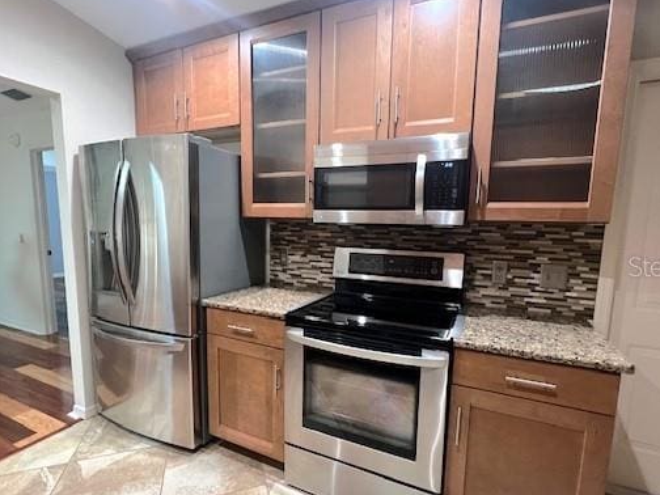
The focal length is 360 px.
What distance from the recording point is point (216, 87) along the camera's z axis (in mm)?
2220

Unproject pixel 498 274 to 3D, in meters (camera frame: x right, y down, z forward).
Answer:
(0.86, 0.14, 1.83)

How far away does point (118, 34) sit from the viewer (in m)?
2.37

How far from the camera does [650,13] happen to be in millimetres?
1590

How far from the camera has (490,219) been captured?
158 cm

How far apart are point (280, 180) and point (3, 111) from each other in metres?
3.68

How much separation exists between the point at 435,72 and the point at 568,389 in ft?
4.53

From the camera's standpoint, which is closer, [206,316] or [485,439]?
[485,439]

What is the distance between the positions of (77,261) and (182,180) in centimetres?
103

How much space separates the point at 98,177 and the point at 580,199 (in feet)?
8.02

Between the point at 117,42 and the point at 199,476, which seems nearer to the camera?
the point at 199,476

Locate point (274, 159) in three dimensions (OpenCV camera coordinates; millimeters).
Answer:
(-321, -506, 2123)

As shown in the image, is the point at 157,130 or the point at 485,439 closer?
the point at 485,439

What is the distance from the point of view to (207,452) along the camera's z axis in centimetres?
203

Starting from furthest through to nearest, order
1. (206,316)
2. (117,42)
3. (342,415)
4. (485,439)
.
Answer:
(117,42), (206,316), (342,415), (485,439)

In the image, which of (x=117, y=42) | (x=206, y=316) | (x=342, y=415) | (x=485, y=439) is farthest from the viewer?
(x=117, y=42)

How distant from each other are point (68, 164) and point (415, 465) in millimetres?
2513

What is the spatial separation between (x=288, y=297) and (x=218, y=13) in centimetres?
163

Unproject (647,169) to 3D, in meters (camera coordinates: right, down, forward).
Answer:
(1.43, -0.35, 1.63)

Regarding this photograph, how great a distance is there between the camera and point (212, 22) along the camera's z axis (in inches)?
84.4

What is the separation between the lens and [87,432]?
7.19 ft

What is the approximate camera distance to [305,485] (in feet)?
5.62

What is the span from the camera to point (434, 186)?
1585 millimetres
